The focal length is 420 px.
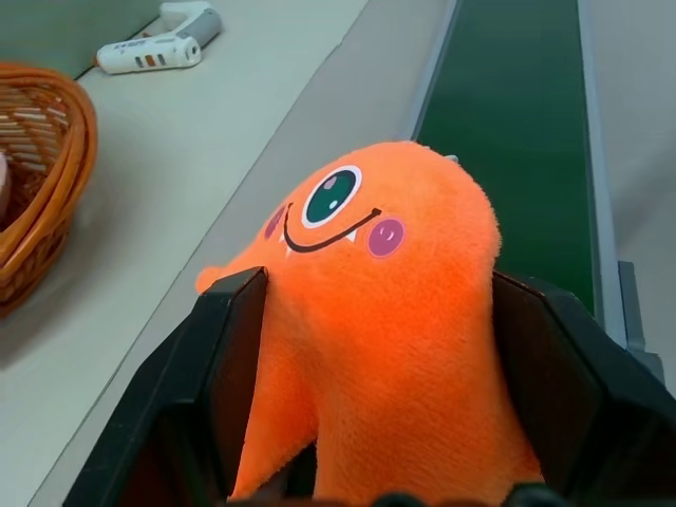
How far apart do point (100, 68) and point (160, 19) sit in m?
0.104

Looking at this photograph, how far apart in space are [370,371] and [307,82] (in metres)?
0.362

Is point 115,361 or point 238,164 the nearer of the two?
point 115,361

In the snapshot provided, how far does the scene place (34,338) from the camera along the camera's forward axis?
23.5 cm

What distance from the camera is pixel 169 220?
0.286m

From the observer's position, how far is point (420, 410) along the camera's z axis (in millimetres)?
80

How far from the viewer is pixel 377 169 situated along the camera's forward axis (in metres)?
0.111

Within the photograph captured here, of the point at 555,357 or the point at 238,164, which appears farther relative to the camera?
the point at 238,164

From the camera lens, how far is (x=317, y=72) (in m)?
0.403

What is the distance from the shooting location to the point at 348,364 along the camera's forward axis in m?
0.087

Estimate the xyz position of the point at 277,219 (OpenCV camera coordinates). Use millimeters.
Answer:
(-19, -12, 133)

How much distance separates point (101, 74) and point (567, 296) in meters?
0.517

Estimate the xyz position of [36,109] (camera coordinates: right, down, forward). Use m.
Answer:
(-0.224, -0.109, 0.306)

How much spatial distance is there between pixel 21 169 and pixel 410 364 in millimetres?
344

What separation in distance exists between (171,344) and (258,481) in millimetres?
56

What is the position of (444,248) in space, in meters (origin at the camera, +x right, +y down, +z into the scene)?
(0.023, -0.002, 0.090)

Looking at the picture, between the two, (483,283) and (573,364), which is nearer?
(573,364)

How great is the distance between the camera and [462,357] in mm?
82

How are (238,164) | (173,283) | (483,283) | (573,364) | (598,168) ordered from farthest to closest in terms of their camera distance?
(238,164), (173,283), (598,168), (483,283), (573,364)

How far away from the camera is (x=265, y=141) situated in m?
0.336

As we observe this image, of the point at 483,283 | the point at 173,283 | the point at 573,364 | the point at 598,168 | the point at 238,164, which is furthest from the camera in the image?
the point at 238,164

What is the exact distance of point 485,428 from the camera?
0.080 meters
